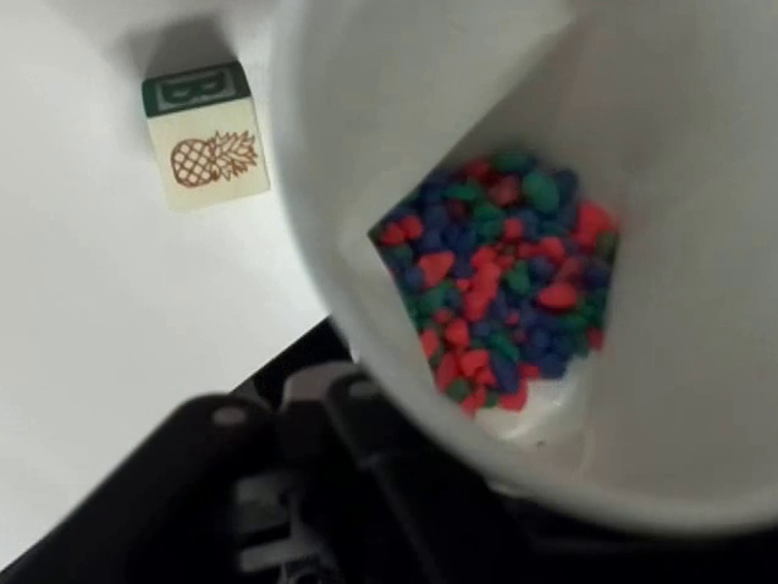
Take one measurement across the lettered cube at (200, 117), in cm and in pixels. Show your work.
True span ~ 3.9 cm
Edges: (190, 71), (220, 202)
Span in the image = sqrt((220 - 190)**2 + (202 - 71)**2) = 134 px
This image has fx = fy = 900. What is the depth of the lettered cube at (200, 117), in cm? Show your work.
Depth = focal length * true span / span in the image = 900 * 3.9 / 134 = 26.2 cm
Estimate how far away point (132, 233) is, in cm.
29.0
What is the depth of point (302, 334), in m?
0.323
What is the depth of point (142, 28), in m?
0.258
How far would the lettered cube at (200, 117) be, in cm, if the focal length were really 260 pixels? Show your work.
Depth = focal length * true span / span in the image = 260 * 3.9 / 134 = 7.6 cm
